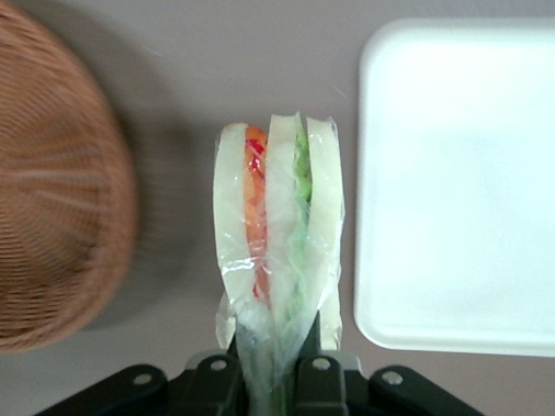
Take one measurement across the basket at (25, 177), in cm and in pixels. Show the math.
True span ≈ 24.3 cm
Opposite edges: (49, 32), (49, 343)
Apparent span = 343 - 32 = 311 px
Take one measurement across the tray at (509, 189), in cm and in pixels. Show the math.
True span ≈ 27.8 cm
Opposite edges: (508, 21), (508, 353)
Apparent span = 353 - 21 = 332 px
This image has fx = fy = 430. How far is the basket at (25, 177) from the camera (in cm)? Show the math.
Depth = focal length × true span / apparent span = 430 × 24.3 / 311 = 33.6 cm
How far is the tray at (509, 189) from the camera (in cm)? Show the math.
Depth = focal length × true span / apparent span = 430 × 27.8 / 332 = 36.0 cm
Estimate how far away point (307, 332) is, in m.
0.134
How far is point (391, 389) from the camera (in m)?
0.104
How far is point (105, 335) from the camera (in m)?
0.410
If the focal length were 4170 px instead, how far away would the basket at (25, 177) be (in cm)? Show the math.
Depth = focal length × true span / apparent span = 4170 × 24.3 / 311 = 325.8 cm
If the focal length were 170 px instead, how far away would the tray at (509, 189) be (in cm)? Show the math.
Depth = focal length × true span / apparent span = 170 × 27.8 / 332 = 14.2 cm
